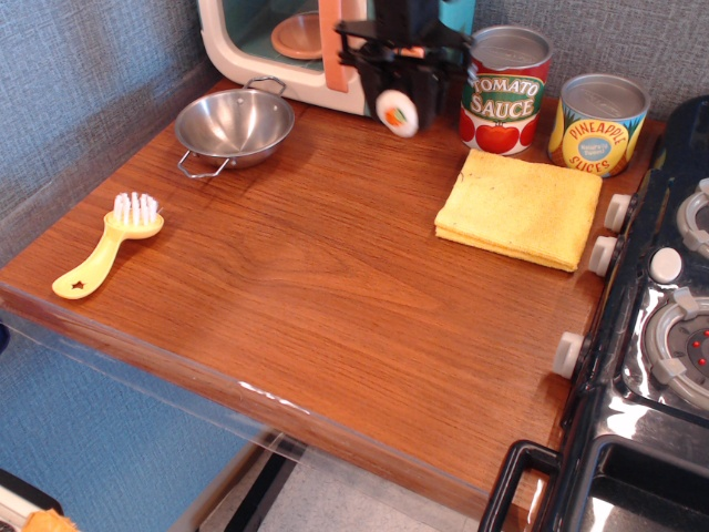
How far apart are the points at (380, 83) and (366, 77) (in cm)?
1.3
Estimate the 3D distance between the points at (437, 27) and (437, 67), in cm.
3.0
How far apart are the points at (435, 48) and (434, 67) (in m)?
0.01
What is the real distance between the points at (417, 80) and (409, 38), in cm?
2.9
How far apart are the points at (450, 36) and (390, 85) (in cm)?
6.7
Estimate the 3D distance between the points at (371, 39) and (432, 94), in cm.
5.5
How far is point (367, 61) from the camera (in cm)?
46.3
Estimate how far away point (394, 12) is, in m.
0.43
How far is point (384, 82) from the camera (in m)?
0.48
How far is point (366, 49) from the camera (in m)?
0.47
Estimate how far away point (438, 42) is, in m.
0.43
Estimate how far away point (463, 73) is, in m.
0.44
